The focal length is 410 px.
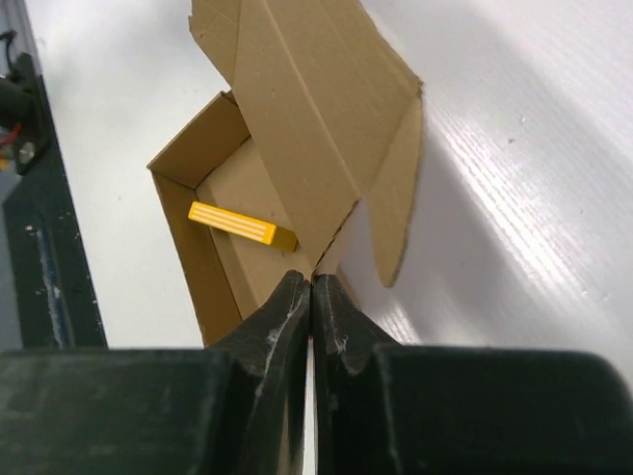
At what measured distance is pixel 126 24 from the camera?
48.0cm

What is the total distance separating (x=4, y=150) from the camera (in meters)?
0.575

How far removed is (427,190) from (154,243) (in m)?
0.259

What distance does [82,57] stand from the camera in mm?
521

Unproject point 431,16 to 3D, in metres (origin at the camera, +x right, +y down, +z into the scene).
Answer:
(0.080, -0.154, 0.279)

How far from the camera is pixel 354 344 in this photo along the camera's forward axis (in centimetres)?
8.1

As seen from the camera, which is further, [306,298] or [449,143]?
[449,143]

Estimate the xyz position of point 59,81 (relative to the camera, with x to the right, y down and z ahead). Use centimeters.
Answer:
(-34.5, -20.9, 54.1)

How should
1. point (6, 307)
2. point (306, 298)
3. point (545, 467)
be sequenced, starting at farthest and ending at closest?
point (6, 307)
point (306, 298)
point (545, 467)

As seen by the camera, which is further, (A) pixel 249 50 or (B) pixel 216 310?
(B) pixel 216 310

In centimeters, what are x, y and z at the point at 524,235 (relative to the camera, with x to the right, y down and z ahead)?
(11.7, -0.1, 22.7)

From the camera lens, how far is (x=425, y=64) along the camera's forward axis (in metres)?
0.275

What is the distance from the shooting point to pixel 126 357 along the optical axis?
0.033m

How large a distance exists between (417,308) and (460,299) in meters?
0.027

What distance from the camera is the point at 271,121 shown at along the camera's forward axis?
0.232 meters

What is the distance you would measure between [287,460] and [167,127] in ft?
1.291

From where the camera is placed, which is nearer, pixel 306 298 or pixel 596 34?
pixel 306 298

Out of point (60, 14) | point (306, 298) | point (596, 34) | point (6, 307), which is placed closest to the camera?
point (306, 298)

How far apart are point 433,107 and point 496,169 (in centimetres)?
6.0

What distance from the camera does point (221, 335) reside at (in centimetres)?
28.8

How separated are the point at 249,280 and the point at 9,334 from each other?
1.210 feet

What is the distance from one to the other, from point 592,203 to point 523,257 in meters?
0.045

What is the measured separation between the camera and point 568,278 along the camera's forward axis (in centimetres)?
21.3
